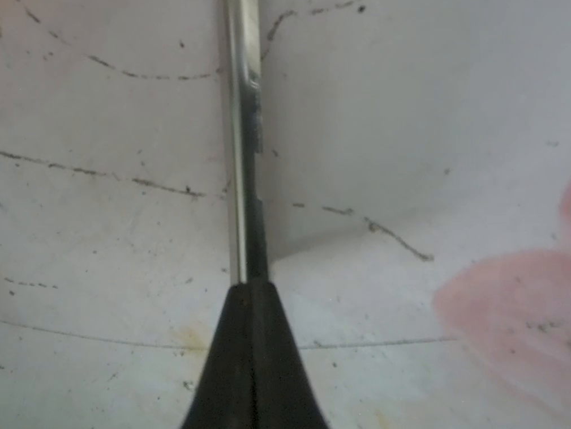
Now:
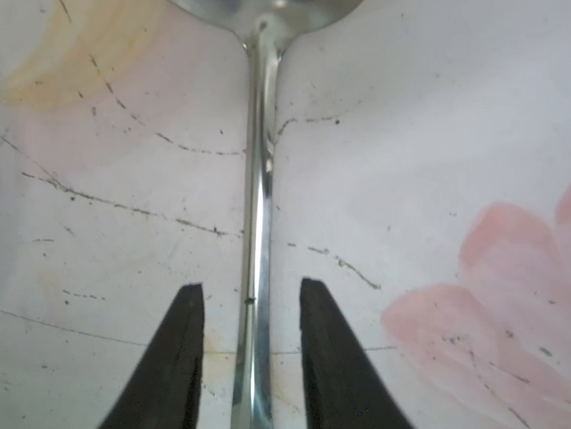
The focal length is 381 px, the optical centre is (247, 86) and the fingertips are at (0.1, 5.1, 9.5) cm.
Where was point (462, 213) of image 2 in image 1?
[569, 141]
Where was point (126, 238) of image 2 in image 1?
[70, 208]
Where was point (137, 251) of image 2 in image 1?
[87, 225]
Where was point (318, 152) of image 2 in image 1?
[334, 62]
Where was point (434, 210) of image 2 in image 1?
[521, 139]
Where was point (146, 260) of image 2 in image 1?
[101, 237]
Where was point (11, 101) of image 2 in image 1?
out of view
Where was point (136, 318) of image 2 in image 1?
[98, 309]
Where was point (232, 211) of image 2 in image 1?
[209, 162]
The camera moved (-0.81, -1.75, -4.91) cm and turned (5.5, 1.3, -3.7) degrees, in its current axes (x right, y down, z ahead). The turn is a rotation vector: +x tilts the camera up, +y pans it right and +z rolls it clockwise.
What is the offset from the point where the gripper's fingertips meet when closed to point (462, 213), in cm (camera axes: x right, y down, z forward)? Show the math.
In image 1: (569, 141)
Lens distortion: small
Corrected for the turn = (569, 141) rotated by (-5.5, -1.3, 3.7) degrees = (556, 198)
Parallax in x = 556 - 462 = 94 px
Pixels from centre = 556 - 247 = 309 px
Depth = (focal length * move right - pixels from centre * move ahead) / parallax = (381 * (-0.81) - 309 * (-4.91)) / 94 = (-308.61 - (-1517.19)) / 94 = 1208.58 / 94 = 12.9 cm
Right of the camera: about 7.3 cm
Down from the camera: about 4.0 cm
From the fingertips = (right, down, depth) - fingertips = (7.3, 4.0, 12.9) - (0.1, 5.1, 9.5) = (7.2, -1.1, 3.4) cm
Is that point where the fingertips would close? no
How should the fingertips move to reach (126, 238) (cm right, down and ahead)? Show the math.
In image 1: (70, 208)
Lens distortion: small
Corrected for the turn = (70, 208) rotated by (-5.5, -1.3, 3.7) degrees = (44, 239)
Parallax in x = 44 - 126 = -82 px
Pixels from centre = 44 - 247 = -203 px
Depth = (focal length * move right - pixels from centre * move ahead) / parallax = (381 * (-0.81) - (-203) * (-4.91)) / (-82) = (-308.61 - 996.73) / (-82) = -1305.34 / (-82) = 15.9 cm
Right of the camera: about -5.1 cm
Down from the camera: about 6.0 cm
From the fingertips = (right, down, depth) - fingertips = (-5.1, 6.0, 15.9) - (0.1, 5.1, 9.5) = (-5.2, 0.9, 6.4) cm
Is that point where the fingertips would close? no
